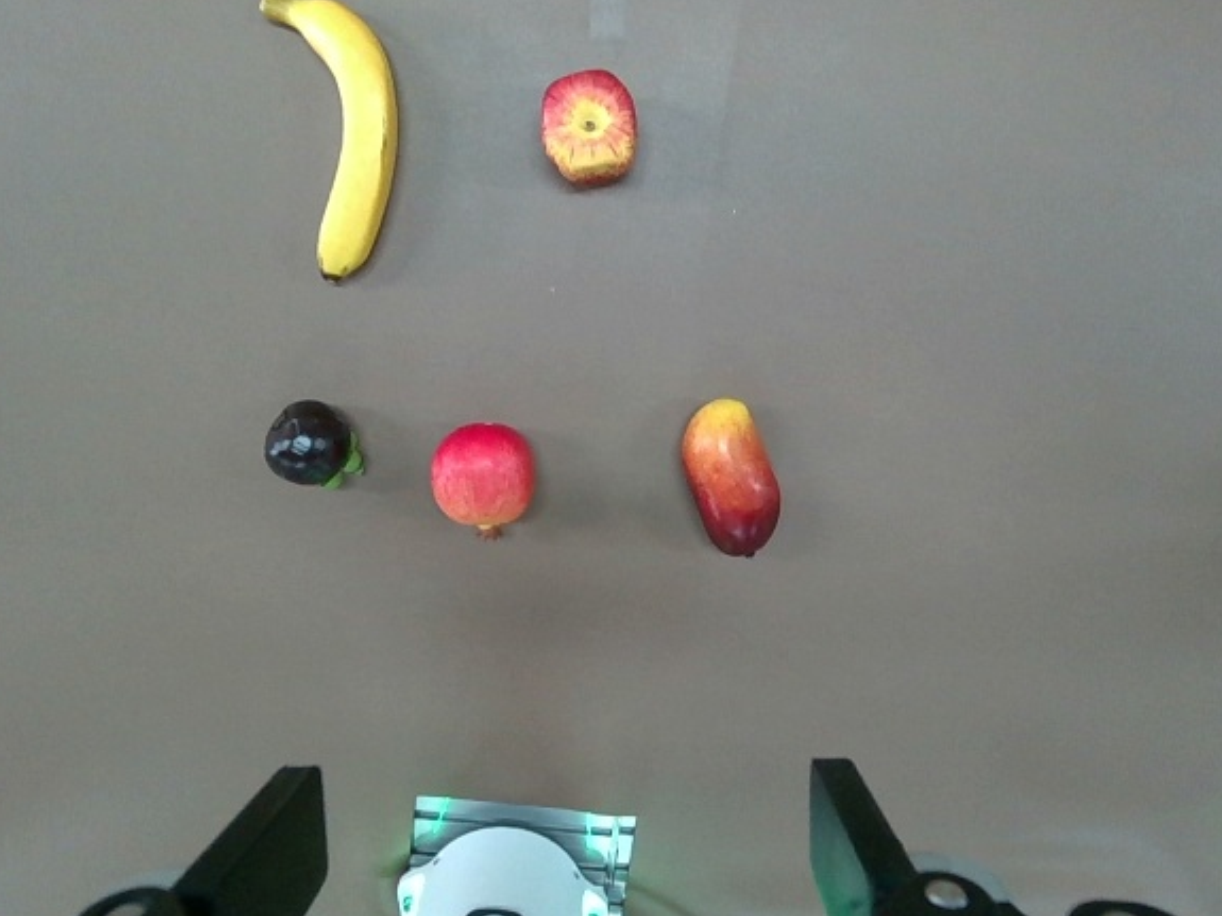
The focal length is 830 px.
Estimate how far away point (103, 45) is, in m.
0.567
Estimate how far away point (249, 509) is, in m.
0.656
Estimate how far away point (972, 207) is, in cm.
60.5
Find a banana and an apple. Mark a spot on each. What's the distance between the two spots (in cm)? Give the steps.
Banana: at (336, 35), depth ≈ 54.3 cm
Apple: at (587, 105), depth ≈ 53.5 cm
Difference across the image ≈ 17.5 cm
Depth difference = 54.3 - 53.5 = 0.8 cm
Straight-line distance = √(difference across the image² + depth difference²) = √(17.5² + 0.8²) = 17.5 cm
